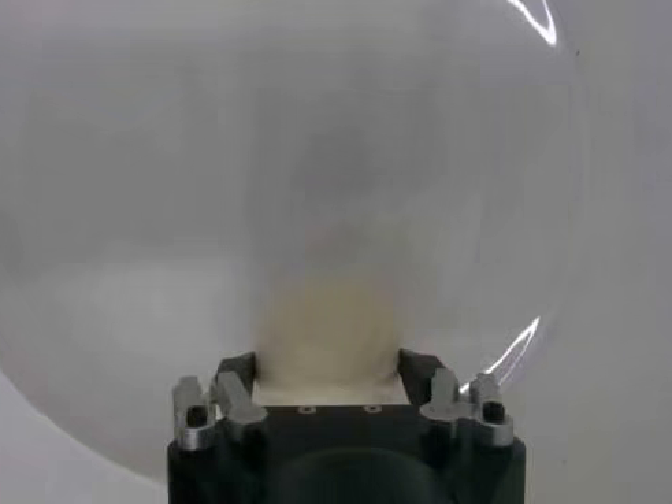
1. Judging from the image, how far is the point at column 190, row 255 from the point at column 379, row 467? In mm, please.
The Euclidean distance from the point at column 190, row 255 to the point at column 379, row 467 measures 137 mm.
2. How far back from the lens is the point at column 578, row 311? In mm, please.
In this image, the depth of the point at column 578, row 311 is roughly 284 mm.
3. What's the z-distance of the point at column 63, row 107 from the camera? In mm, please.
The range from the camera to the point at column 63, row 107 is 194 mm.
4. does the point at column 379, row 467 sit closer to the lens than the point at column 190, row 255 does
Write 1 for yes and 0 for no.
1
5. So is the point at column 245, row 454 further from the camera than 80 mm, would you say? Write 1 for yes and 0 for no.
1
